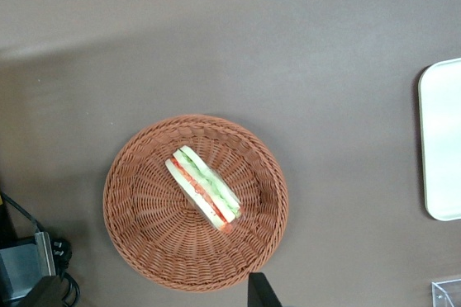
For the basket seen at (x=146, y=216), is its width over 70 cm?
no

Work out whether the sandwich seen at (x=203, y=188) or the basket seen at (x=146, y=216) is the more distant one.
the basket

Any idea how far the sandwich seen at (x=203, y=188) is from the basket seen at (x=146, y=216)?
~14.7 cm

